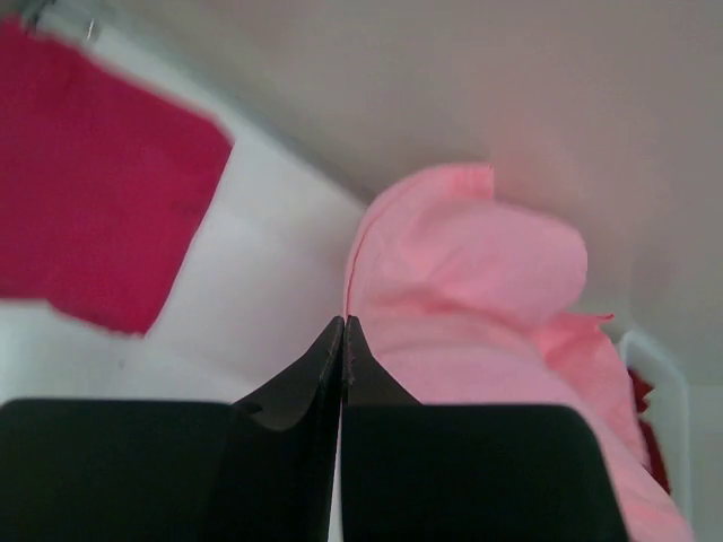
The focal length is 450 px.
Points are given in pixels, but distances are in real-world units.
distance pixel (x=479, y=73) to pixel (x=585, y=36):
3.2 inches
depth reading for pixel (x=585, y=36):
11.9 inches
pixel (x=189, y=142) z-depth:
17.1 inches
